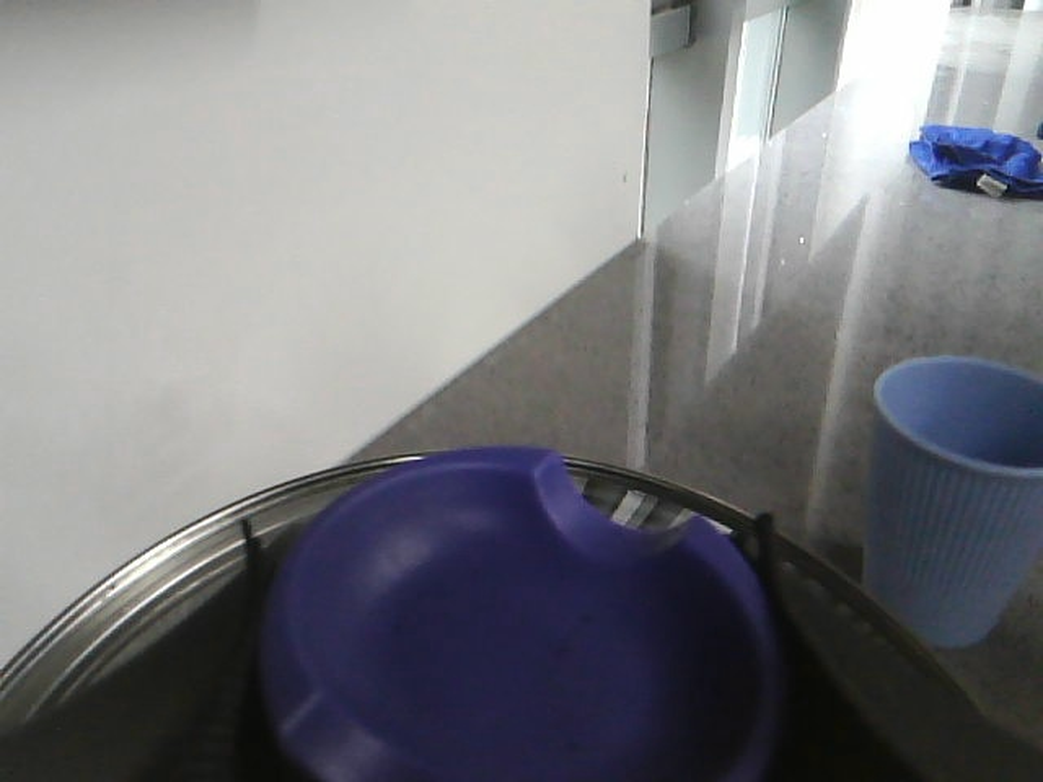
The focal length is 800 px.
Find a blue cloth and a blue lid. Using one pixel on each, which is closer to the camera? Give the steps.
Blue cloth: at (973, 160), depth: about 89.5 cm
Blue lid: at (522, 636), depth: about 10.3 cm
Depths: 10.3 < 89.5
Answer: blue lid
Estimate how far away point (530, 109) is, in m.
0.55
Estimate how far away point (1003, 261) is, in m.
0.73
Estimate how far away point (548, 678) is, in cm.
9.9
